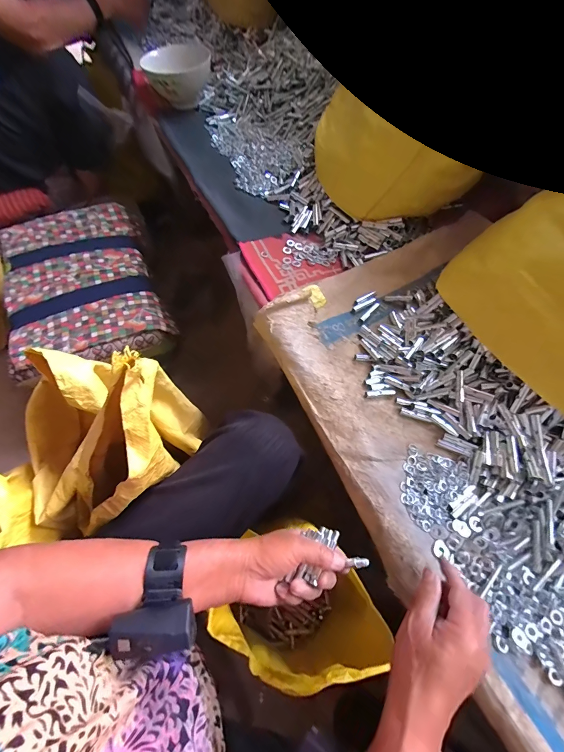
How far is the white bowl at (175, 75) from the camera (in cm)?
72.9
